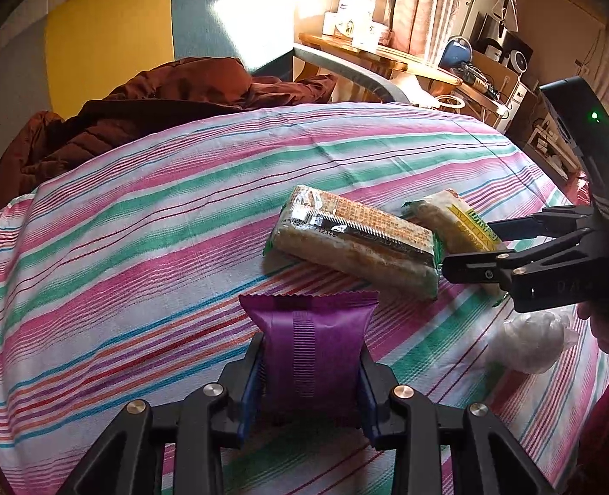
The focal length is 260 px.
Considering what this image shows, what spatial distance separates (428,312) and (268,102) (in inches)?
12.30

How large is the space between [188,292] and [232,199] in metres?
0.07

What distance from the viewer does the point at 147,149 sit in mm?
206

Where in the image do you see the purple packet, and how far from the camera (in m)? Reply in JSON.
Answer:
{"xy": [311, 341], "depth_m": 0.088}

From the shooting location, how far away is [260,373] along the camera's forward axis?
88mm

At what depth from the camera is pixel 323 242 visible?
0.14 meters

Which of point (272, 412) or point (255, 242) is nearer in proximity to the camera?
point (272, 412)

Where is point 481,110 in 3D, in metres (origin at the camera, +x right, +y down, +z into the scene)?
(1.240, -1.012, 1.350)

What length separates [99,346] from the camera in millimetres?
98

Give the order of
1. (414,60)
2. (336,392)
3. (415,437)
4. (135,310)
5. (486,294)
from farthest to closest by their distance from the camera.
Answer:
(414,60) → (486,294) → (135,310) → (336,392) → (415,437)

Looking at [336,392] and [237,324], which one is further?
[237,324]

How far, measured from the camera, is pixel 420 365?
11.9 cm

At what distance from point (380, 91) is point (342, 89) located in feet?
3.05

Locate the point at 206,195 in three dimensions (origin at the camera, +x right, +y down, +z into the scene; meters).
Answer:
(-0.070, -0.038, 0.174)

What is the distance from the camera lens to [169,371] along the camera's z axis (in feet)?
0.33

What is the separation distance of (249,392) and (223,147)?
0.20m

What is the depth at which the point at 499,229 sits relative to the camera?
0.591ft

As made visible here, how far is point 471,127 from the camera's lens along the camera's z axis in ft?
1.31
